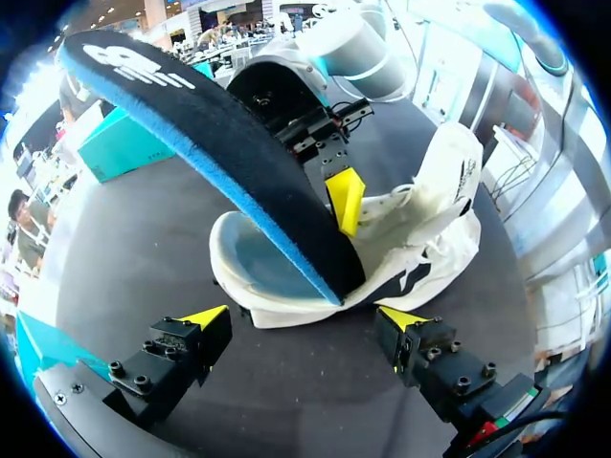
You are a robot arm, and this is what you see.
the spot at pixel (330, 342) camera distance = 17.7 cm.
the spot at pixel (177, 191) camera distance = 28.8 cm.
depth of the spot at pixel (280, 129) = 16.8 cm.
the spot at pixel (424, 275) distance from viewpoint = 16.0 cm.
the spot at pixel (418, 278) z-depth = 16.0 cm.
the spot at pixel (297, 154) camera depth = 16.9 cm.
viewer distance to the spot at pixel (225, 395) = 14.3 cm.
